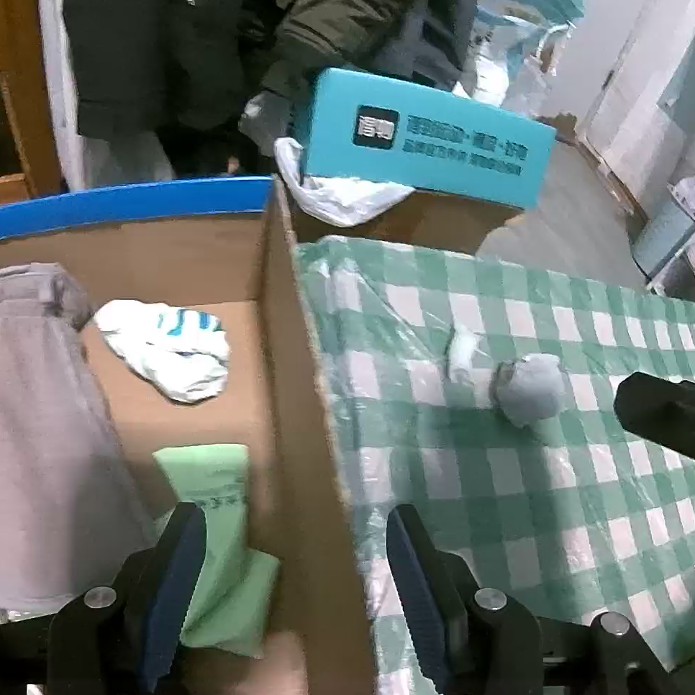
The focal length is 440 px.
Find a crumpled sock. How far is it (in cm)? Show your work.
Location: (167, 346)
Edge pixels: (153, 386), (168, 305)
Apparent size = sqrt((168 - 153)**2 + (386 - 305)**2) = 82 px
Physical size ~ 5.0 cm
Distance = focal length * physical size / apparent size = 440 * 5.0 / 82 = 26.8 cm
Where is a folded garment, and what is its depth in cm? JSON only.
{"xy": [30, 432], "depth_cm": 21.6}
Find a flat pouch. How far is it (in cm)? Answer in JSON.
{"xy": [217, 526], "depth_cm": 23.3}
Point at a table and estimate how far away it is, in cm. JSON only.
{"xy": [584, 490], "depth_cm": 30.3}
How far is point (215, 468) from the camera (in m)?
0.251
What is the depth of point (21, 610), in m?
0.172
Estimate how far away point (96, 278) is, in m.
0.272
